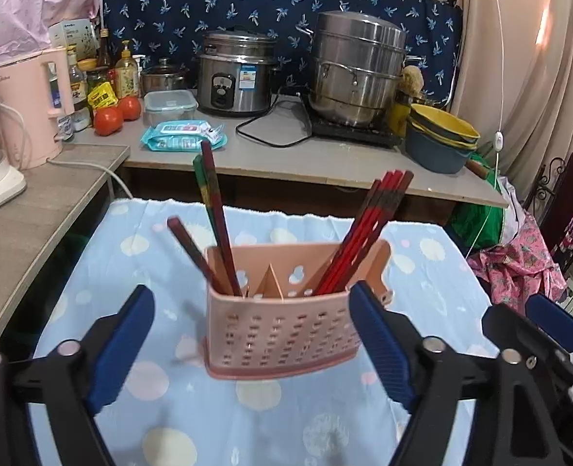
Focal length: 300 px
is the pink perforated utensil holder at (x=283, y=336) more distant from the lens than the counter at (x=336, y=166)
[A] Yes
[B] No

B

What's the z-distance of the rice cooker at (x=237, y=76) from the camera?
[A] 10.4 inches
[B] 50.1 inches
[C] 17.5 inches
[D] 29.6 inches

D

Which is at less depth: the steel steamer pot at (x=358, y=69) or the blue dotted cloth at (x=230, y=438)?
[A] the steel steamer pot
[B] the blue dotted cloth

B

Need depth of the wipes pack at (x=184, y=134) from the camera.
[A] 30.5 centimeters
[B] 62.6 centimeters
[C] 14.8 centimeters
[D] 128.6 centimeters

B

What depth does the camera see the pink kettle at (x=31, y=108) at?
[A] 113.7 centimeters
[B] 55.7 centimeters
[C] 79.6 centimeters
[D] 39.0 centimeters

D

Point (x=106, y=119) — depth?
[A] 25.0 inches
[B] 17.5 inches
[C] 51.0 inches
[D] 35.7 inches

A

